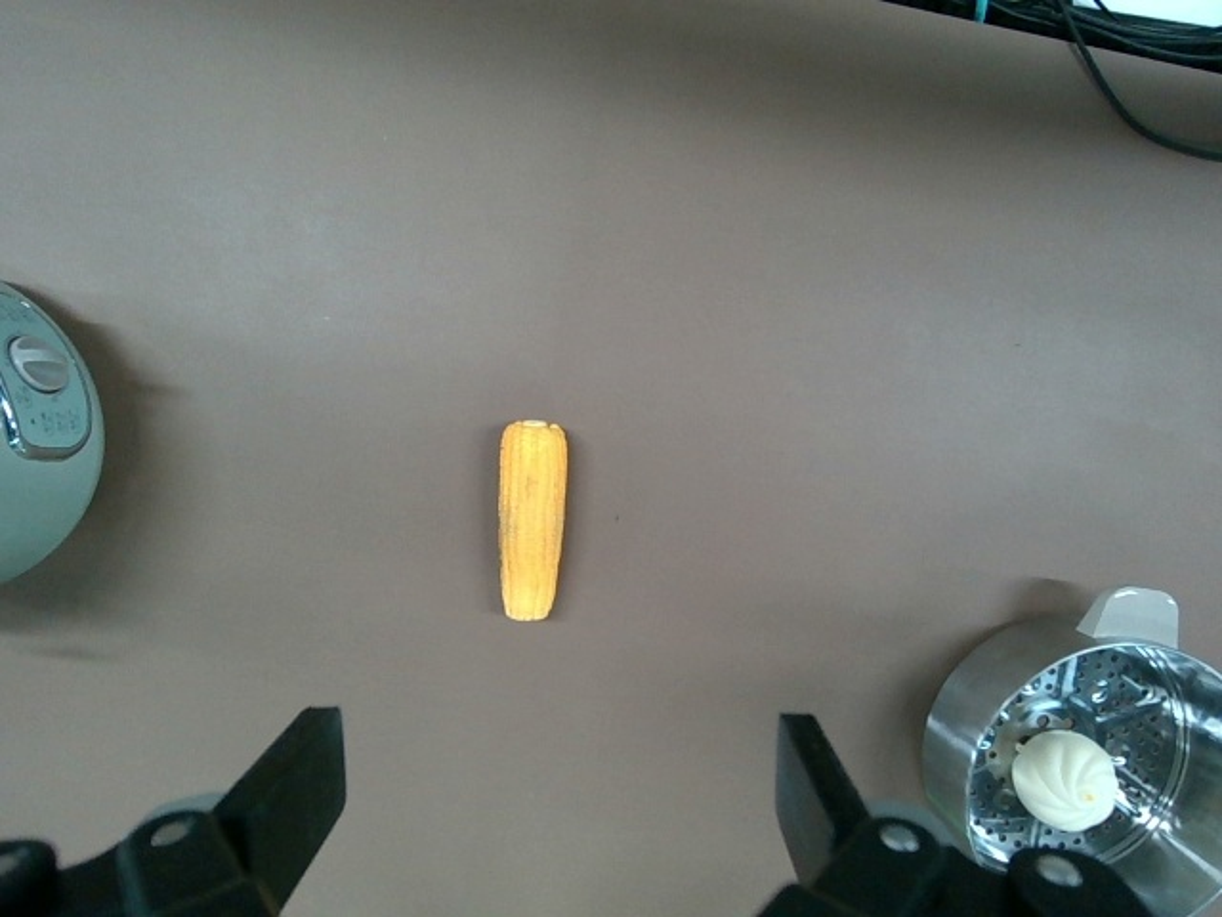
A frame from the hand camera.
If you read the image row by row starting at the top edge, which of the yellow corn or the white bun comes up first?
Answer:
the yellow corn
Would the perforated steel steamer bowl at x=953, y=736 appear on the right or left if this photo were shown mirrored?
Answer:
left
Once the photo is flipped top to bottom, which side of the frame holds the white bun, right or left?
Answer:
right
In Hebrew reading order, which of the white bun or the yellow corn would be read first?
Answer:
the white bun
